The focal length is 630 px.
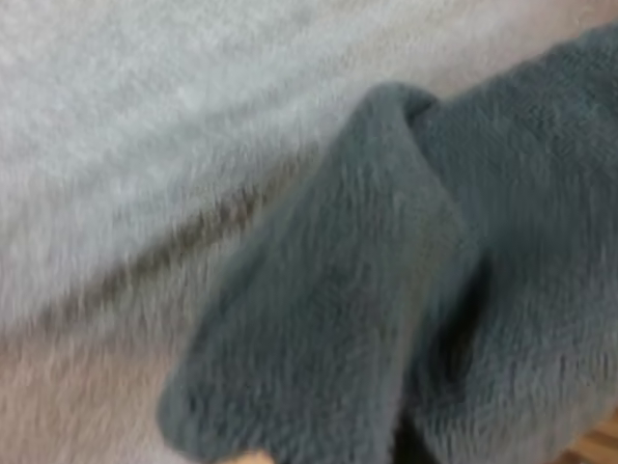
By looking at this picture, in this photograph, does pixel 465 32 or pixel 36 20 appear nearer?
pixel 36 20

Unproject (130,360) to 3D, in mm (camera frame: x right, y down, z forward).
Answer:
(-90, 65, 322)

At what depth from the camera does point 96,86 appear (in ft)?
1.036

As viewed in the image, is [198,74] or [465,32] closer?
[198,74]

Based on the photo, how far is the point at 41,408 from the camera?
31.0 centimetres

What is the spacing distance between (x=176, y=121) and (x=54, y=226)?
7.9 cm

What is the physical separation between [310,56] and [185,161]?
90 millimetres

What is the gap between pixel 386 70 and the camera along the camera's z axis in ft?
1.183

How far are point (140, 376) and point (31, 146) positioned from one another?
0.124 meters

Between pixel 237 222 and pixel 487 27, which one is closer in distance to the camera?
pixel 237 222

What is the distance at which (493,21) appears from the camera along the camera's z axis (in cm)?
38.0

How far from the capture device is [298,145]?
1.133 ft

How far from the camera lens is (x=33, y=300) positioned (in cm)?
30.8

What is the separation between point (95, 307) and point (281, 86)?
0.149 metres

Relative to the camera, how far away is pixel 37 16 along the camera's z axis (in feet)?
1.011

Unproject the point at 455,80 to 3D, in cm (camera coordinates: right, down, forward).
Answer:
(8.6, -8.9, 37.3)

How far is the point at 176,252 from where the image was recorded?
12.86 inches

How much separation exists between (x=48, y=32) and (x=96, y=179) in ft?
0.237

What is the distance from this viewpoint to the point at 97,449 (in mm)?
318

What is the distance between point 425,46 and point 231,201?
0.476ft

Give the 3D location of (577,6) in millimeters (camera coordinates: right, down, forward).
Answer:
(168, -141, 398)
